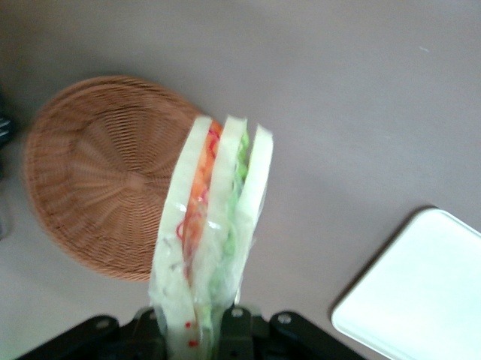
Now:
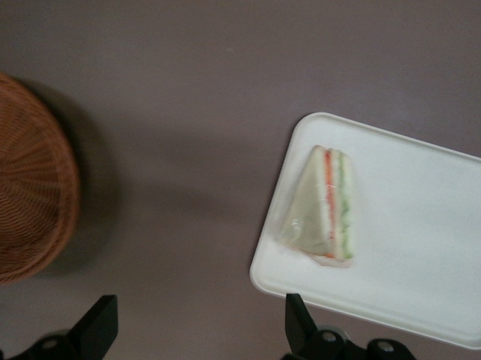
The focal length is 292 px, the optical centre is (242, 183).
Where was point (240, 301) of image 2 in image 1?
hidden
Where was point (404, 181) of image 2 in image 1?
out of view
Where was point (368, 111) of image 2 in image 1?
out of view
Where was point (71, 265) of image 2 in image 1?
hidden
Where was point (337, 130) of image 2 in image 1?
[447, 223]
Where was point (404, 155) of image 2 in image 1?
out of view
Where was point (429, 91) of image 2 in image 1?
out of view
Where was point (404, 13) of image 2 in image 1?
out of view
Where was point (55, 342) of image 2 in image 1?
on the gripper
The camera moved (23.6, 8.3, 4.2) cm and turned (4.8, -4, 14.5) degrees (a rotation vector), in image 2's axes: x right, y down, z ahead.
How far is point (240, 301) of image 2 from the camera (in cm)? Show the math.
In image 1: hidden, so can't triangulate
Depth by eye ≈ 43.8 cm
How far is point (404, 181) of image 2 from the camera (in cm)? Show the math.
In image 1: out of view, so can't triangulate
Depth by eye ≈ 39.3 cm
